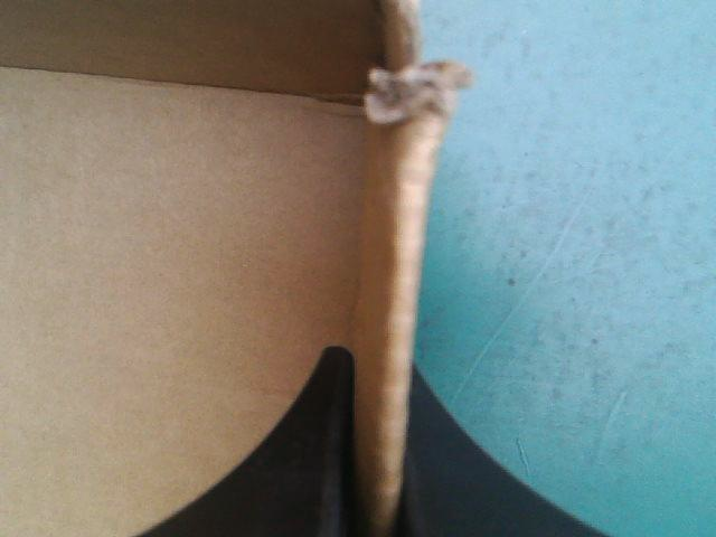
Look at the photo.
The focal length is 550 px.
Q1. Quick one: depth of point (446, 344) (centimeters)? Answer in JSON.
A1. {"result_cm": 17.4}

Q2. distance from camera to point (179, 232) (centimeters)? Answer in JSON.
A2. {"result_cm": 17.5}

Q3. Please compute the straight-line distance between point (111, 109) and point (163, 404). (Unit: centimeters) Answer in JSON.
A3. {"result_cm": 9.5}

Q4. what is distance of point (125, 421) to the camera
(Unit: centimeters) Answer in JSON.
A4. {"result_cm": 18.2}

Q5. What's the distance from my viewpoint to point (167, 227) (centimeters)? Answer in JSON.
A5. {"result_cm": 17.5}

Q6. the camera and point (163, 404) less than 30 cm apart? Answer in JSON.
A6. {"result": true}

